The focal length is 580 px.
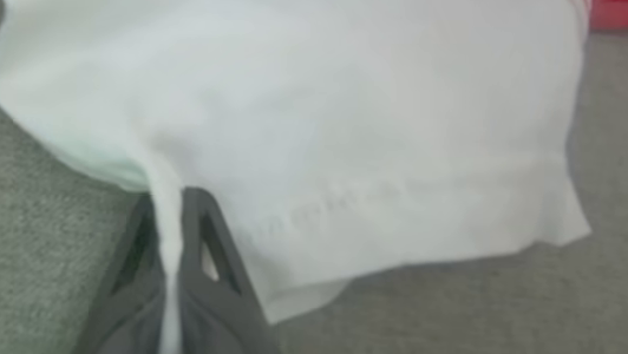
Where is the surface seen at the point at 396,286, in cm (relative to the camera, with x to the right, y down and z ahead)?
(1.6, 2.2, 11.9)

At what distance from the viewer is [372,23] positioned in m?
0.118

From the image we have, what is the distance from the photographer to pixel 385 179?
0.350ft

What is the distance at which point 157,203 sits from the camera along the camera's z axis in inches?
3.61

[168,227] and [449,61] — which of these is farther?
[449,61]

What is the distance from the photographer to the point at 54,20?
0.091 meters

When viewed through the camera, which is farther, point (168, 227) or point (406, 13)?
point (406, 13)

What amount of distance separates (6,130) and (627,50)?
0.184m

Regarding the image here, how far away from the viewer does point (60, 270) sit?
8.7 centimetres

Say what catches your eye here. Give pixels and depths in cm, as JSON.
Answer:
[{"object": "white sleeve", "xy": [281, 37], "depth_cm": 10.9}]

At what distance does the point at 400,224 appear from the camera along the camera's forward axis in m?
0.106

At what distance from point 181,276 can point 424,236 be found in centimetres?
4.6

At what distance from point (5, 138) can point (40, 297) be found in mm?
29

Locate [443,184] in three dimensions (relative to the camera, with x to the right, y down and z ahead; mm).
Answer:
(22, 2, 110)

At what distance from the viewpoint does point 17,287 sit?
0.272 feet

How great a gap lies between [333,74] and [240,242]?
0.036 m

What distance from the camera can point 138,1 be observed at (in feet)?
0.324
